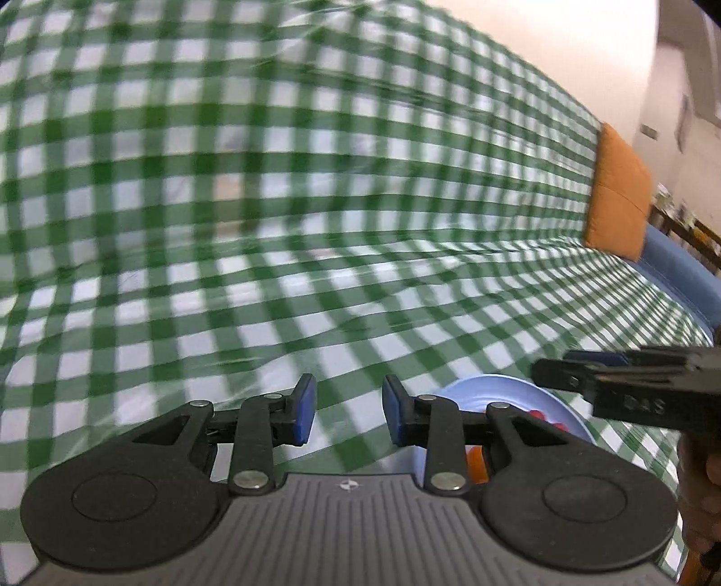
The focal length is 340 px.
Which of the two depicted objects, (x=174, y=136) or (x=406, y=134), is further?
(x=406, y=134)

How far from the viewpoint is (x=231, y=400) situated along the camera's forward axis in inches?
9.47

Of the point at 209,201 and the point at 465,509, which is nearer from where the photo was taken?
the point at 465,509

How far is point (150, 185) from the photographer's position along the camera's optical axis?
311mm

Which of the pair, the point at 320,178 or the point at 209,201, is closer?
the point at 209,201

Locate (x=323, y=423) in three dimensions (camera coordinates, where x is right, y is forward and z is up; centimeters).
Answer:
(-2.2, 25.0, -9.6)

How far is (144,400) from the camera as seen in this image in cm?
21.4

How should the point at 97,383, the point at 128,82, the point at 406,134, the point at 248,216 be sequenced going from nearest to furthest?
the point at 97,383
the point at 128,82
the point at 248,216
the point at 406,134

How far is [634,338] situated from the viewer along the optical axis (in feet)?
1.579

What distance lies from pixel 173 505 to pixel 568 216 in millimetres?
1015

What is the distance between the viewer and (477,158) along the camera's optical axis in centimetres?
53.4

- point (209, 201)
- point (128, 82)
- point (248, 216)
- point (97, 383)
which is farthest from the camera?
point (248, 216)

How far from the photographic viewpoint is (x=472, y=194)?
566 millimetres

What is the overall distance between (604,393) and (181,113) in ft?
1.401

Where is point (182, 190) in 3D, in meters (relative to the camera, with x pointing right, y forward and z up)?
(-0.194, 0.335, 0.127)

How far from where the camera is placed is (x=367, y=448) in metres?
0.241

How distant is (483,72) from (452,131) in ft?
0.506

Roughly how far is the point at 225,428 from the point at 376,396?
0.666ft

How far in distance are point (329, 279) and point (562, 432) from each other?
336 millimetres

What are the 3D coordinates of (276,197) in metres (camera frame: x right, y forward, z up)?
(-0.094, 0.401, 0.130)

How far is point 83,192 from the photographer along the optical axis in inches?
10.42

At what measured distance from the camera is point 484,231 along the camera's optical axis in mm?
617

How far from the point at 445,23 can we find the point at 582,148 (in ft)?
2.008
